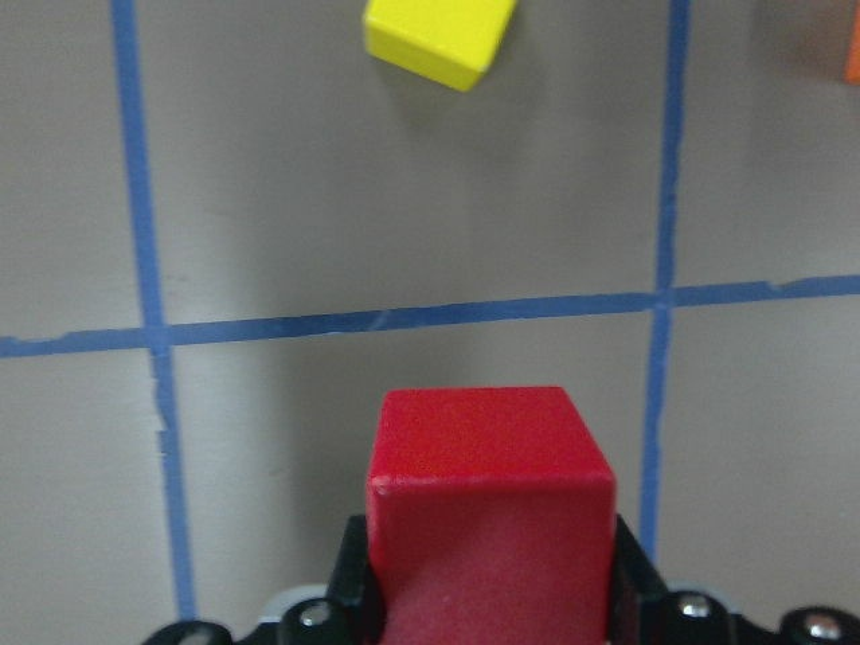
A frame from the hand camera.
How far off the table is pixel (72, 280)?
Approx. 0.0 cm
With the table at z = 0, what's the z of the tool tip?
Approx. 14.6 cm
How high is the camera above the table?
Approx. 29.1 cm
